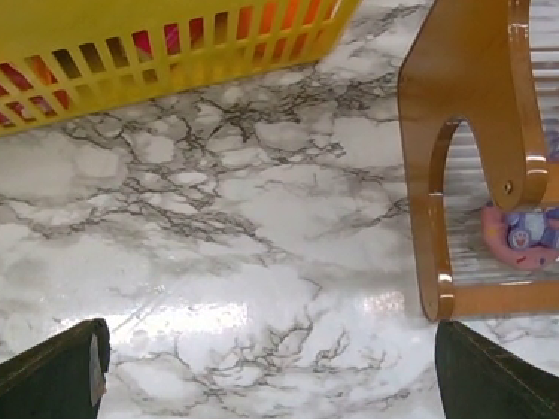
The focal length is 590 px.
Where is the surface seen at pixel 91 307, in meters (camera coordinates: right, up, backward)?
(-0.130, -0.068, -0.402)

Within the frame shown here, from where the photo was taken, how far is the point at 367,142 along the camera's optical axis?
0.45m

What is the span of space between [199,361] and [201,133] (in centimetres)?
16.6

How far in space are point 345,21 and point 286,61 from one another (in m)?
0.06

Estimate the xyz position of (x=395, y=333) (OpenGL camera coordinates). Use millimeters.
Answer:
(83, -88, -408)

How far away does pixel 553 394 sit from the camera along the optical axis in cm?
9.0

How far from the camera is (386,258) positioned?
42.3 cm

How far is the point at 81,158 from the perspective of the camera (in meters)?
0.43

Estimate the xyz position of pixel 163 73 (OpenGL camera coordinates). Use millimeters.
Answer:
(-78, 90, -402)

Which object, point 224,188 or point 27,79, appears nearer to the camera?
point 27,79

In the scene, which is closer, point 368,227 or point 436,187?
point 436,187

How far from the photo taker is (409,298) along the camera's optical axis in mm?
416

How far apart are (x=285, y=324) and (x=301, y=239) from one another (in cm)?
6.3

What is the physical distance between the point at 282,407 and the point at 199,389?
5.8 cm

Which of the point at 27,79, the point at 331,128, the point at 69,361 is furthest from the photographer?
the point at 331,128

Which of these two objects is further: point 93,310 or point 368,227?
point 368,227

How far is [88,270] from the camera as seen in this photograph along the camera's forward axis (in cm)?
40.9

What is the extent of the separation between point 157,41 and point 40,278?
181 millimetres

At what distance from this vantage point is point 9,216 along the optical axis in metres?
0.41

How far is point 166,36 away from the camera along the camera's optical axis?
0.35 metres

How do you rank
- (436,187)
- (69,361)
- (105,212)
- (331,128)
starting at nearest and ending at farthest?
(69,361) < (436,187) < (105,212) < (331,128)

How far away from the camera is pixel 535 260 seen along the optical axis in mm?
390

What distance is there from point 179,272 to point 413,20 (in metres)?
0.27
